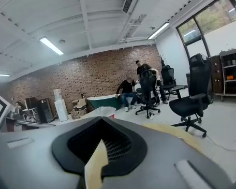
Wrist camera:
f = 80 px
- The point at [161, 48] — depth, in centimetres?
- The camera is 367.5 centimetres from the point at [161, 48].
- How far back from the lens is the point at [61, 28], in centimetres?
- 138.8 centimetres from the camera.
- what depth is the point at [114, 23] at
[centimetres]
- 197.1 centimetres from the camera.
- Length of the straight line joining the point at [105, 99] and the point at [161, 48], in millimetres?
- I'd say 3977 millimetres.
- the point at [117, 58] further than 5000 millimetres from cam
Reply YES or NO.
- NO
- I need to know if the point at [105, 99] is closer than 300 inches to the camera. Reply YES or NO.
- YES
